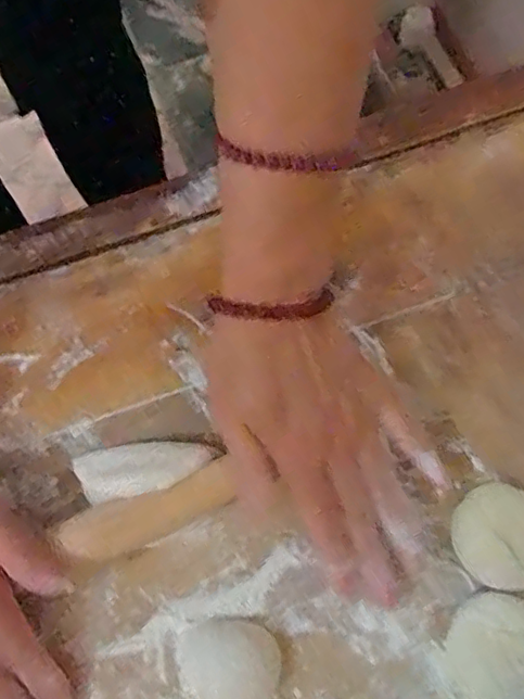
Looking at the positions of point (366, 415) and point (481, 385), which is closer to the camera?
point (366, 415)

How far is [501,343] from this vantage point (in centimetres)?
40.1

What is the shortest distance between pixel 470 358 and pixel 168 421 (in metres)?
0.194

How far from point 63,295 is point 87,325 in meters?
0.026

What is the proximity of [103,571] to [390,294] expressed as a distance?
0.798 feet

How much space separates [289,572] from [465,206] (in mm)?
269

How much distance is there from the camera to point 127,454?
0.341 m

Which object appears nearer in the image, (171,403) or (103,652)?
(103,652)

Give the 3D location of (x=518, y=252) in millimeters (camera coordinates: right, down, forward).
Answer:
(172, -65, 422)

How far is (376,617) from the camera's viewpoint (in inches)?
13.75

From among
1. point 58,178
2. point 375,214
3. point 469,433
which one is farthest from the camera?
point 58,178

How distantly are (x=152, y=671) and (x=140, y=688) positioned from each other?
1.0 cm

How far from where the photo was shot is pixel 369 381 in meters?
0.341

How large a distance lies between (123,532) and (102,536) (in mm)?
12

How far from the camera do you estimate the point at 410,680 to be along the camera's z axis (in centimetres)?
34.0

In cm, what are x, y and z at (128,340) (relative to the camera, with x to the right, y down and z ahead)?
(-8.4, -0.6, 39.4)

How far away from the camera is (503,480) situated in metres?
0.370

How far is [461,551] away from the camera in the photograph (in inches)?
13.69

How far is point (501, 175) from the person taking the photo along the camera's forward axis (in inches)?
17.35

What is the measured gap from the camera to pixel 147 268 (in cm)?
41.0

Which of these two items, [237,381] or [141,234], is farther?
[141,234]

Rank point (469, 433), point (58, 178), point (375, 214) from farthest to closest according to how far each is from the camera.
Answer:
point (58, 178) → point (375, 214) → point (469, 433)

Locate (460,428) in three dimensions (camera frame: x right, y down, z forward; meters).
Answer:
(0.121, 0.048, 0.380)
